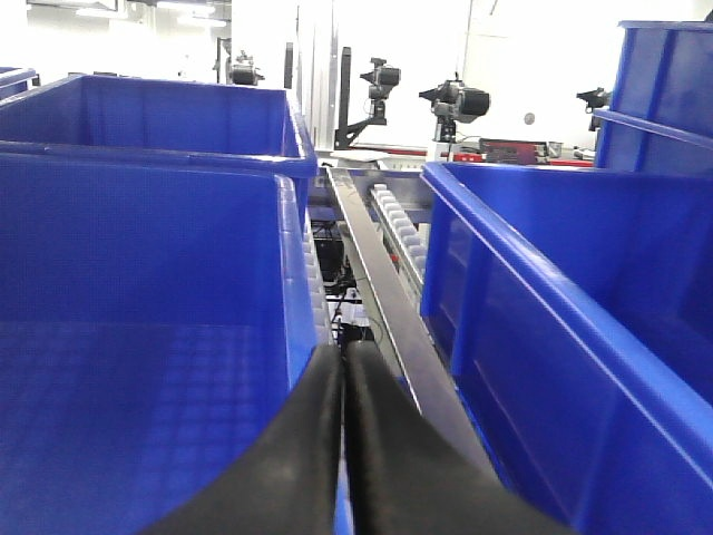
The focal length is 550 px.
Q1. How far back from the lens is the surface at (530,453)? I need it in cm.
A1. around 37.9 cm

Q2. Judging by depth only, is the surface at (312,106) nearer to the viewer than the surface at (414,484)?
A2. no

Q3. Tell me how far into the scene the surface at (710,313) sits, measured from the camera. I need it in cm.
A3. around 61.0 cm

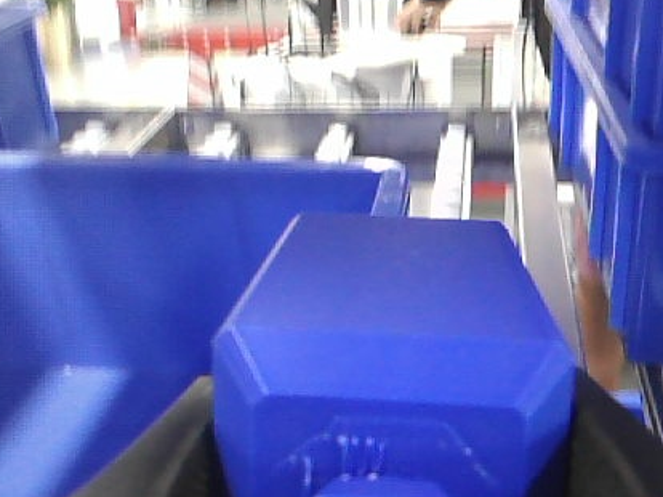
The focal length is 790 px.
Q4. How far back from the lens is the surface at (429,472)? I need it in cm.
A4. around 9.0 cm

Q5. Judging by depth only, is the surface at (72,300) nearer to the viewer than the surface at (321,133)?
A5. yes

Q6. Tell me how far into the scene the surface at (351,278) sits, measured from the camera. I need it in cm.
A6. around 11.8 cm

